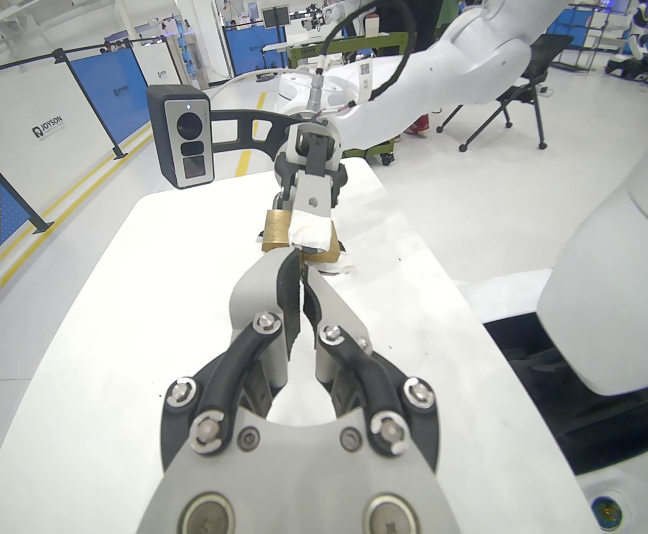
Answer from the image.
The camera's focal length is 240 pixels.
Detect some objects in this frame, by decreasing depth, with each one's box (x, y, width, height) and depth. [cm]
blue barrier panel: [225, 26, 61, 49], 424.0 cm
white barrier panel: [133, 43, 47, 42], 339.2 cm
black monitor: [261, 6, 30, 23], 338.1 cm
blue barrier panel: [70, 49, 79, 94], 262.9 cm
green metal cart: [287, 32, 121, 134], 134.2 cm

